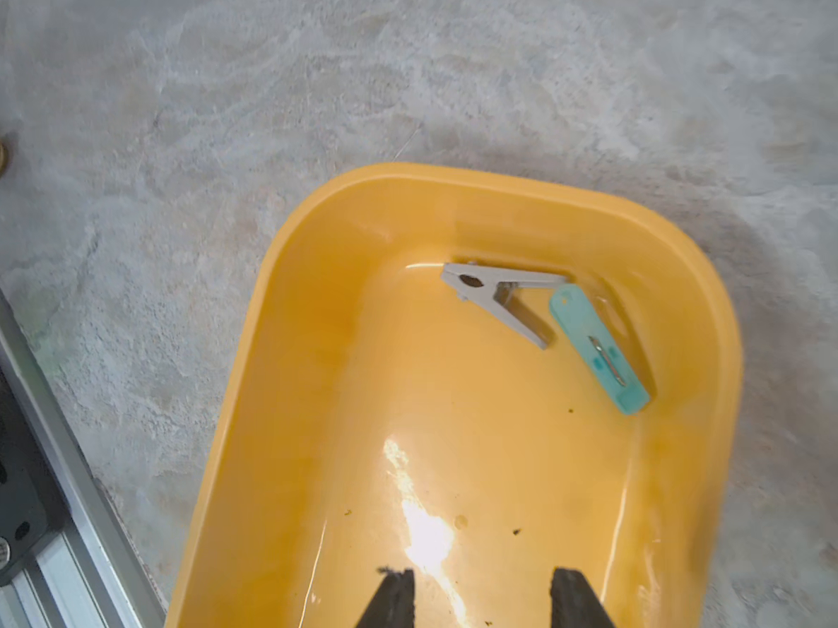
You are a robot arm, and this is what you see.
how far in front of the tool tip is the grey plastic A-shaped clothespin at (481, 284), along the approach
(Unit: m) A rough figure will do. Format: JSON
=> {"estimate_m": 0.13}
Are my fingertips within 0.3 m of the shallow yellow plastic storage box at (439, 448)? Format: JSON
=> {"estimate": true}
What's the z-distance of the teal clothespin at (570, 307) from the camera (m)? A rough figure will do. Format: JSON
=> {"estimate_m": 0.20}
Across and up/down, how far is the teal clothespin at (570, 307) from where the TCP is pointing (m)? A rough figure will do. Format: JSON Use signs: + is left and down.
=> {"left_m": -0.04, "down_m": 0.00}
